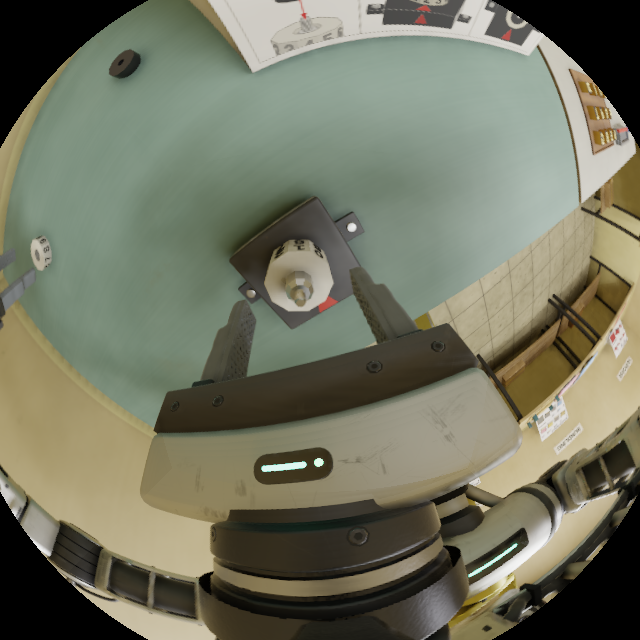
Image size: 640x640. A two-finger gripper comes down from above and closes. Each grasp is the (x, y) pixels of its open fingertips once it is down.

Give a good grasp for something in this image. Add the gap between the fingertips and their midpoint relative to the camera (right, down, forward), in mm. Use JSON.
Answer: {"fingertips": [[112, 86], [145, 46]], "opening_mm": 56, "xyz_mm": [-202, -269, 39]}

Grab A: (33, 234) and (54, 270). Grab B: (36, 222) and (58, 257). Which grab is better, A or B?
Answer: A

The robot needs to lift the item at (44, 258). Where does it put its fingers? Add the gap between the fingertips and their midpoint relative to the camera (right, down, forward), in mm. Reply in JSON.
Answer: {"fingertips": [[38, 230], [49, 272]], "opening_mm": 75, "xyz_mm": [-436, -108, 123]}

